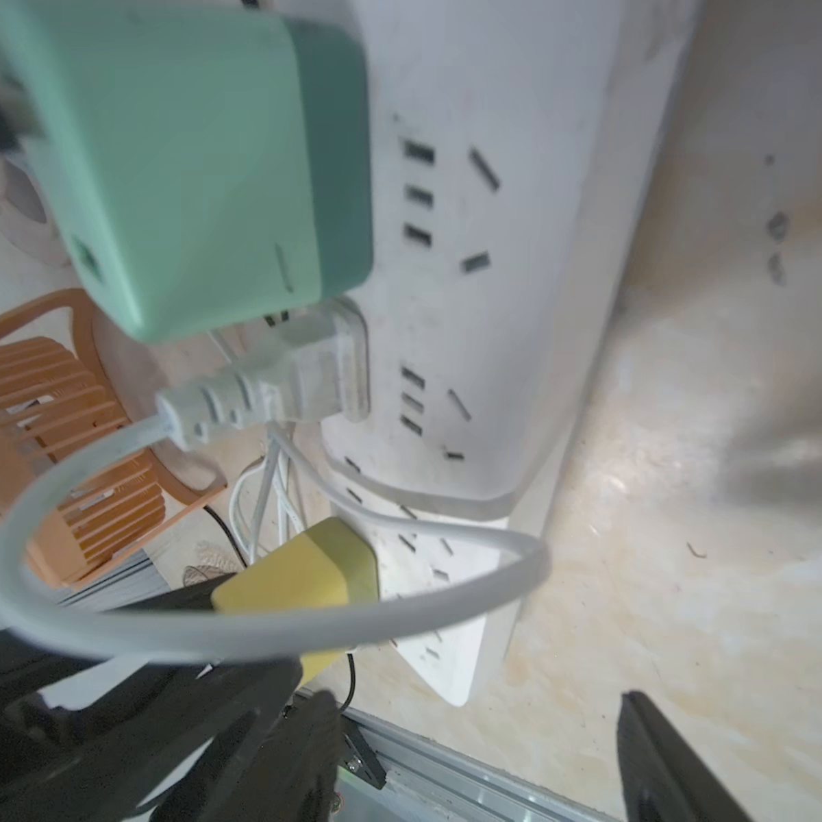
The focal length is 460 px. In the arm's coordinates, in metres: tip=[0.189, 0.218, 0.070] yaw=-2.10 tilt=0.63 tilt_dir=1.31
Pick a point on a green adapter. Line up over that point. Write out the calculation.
Green adapter: at (200, 163)
Spot straight below the gripper: (597, 515)
Gap right in the picture ~ -0.047 m
Gap up in the picture ~ 0.087 m
Picture right, in the arm's axes = (cos(yaw), sin(yaw)) = (cos(-2.10), sin(-2.10)) = (-0.505, -0.863)
Picture up, in the arm's axes = (-sin(yaw), cos(yaw)) = (0.863, -0.505)
Move = gap right * picture right + gap up * picture up = -0.047 * (-0.505, -0.863) + 0.087 * (0.863, -0.505) = (0.099, -0.003) m
Goal = tip + move = (0.189, 0.218) + (0.099, -0.003) = (0.288, 0.215) m
Length of the move = sqrt(0.099**2 + (-0.003)**2) = 0.099 m
Lined up already (within 0.02 m)? 0.099 >= 0.02, so no
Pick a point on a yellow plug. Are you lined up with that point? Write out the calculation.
Yellow plug: at (307, 569)
Spot straight below the gripper: (597, 515)
Gap right in the picture ~ -0.070 m
Gap up in the picture ~ -0.020 m
Picture right, in the arm's axes = (cos(yaw), sin(yaw)) = (cos(-2.10), sin(-2.10)) = (-0.505, -0.863)
Picture up, in the arm's axes = (-sin(yaw), cos(yaw)) = (0.863, -0.505)
Move = gap right * picture right + gap up * picture up = -0.070 * (-0.505, -0.863) + (-0.020) * (0.863, -0.505) = (0.018, 0.071) m
Goal = tip + move = (0.189, 0.218) + (0.018, 0.071) = (0.207, 0.289) m
Length of the move = sqrt(0.018**2 + 0.071**2) = 0.073 m
Lined up (within 0.02 m)? 0.073 >= 0.02, so no
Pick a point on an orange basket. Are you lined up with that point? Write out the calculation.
Orange basket: at (30, 442)
Spot straight below the gripper: (597, 515)
Gap right in the picture ~ -0.258 m
Gap up in the picture ~ -0.041 m (measured parallel to the ground, though from here the point appears above the landing spot)
Picture right, in the arm's axes = (cos(yaw), sin(yaw)) = (cos(-2.10), sin(-2.10)) = (-0.505, -0.863)
Picture up, in the arm's axes = (-sin(yaw), cos(yaw)) = (0.863, -0.505)
Move = gap right * picture right + gap up * picture up = -0.258 * (-0.505, -0.863) + (-0.041) * (0.863, -0.505) = (0.095, 0.243) m
Goal = tip + move = (0.189, 0.218) + (0.095, 0.243) = (0.284, 0.461) m
Length of the move = sqrt(0.095**2 + 0.243**2) = 0.261 m
Lined up (within 0.02 m)? 0.261 >= 0.02, so no
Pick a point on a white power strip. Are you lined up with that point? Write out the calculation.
White power strip: at (492, 285)
Spot straight below the gripper: (597, 515)
Gap right in the picture ~ -0.015 m
Gap up in the picture ~ 0.070 m
Picture right, in the arm's axes = (cos(yaw), sin(yaw)) = (cos(-2.10), sin(-2.10)) = (-0.505, -0.863)
Picture up, in the arm's axes = (-sin(yaw), cos(yaw)) = (0.863, -0.505)
Move = gap right * picture right + gap up * picture up = -0.015 * (-0.505, -0.863) + 0.070 * (0.863, -0.505) = (0.068, -0.022) m
Goal = tip + move = (0.189, 0.218) + (0.068, -0.022) = (0.257, 0.196) m
Length of the move = sqrt(0.068**2 + (-0.022)**2) = 0.071 m
Lined up (within 0.02 m)? 0.071 >= 0.02, so no
